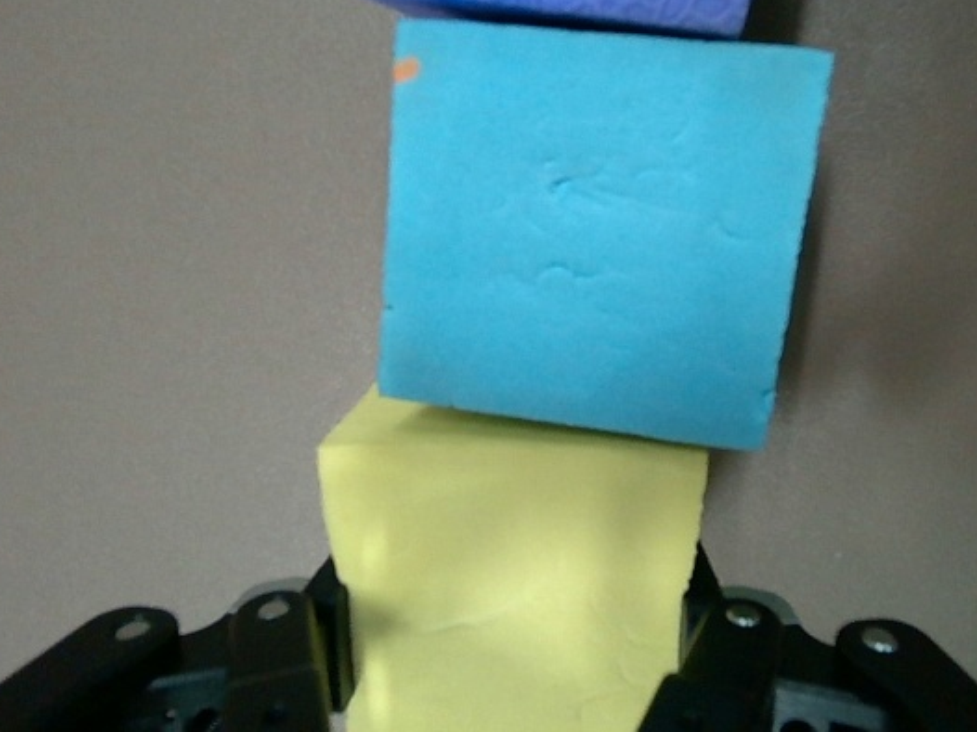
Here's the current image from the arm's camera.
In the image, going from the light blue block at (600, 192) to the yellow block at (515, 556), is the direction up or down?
down
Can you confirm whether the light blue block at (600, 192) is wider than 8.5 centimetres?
no
